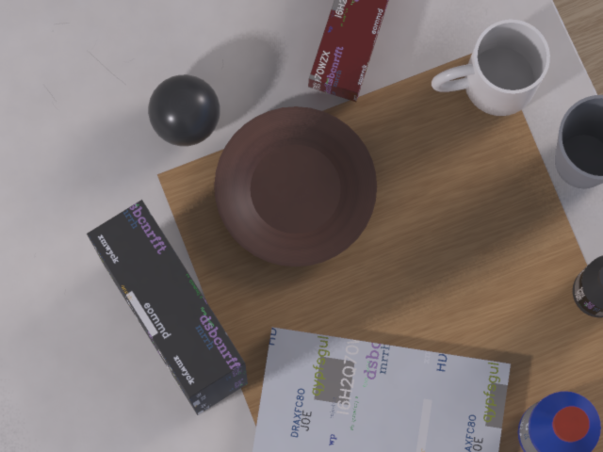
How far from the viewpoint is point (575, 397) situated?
6.011 feet

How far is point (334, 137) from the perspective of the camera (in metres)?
1.953

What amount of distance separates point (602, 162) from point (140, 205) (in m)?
0.471

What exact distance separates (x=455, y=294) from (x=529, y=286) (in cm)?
7.0

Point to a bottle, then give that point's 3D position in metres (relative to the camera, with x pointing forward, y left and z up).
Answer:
(560,425), at (1.795, -0.222, -0.171)

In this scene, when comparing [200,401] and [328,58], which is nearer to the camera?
[200,401]

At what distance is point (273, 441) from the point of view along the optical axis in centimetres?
190.5

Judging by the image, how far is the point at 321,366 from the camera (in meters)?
1.917

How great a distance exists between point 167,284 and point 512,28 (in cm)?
41.7

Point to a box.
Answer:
[170,307]

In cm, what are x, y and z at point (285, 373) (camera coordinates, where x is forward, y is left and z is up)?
(191.5, 1.5, -13.5)

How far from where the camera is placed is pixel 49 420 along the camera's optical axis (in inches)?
75.62

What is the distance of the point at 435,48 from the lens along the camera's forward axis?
1.982 meters

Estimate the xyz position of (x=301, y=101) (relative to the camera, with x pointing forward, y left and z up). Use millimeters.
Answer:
(1972, 0, 118)

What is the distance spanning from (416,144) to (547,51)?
161 millimetres

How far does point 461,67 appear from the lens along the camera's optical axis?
189.4 cm

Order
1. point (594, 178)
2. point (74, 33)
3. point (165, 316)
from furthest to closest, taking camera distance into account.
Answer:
point (74, 33)
point (594, 178)
point (165, 316)

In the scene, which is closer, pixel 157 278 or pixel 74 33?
pixel 157 278

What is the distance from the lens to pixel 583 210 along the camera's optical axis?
1960 millimetres
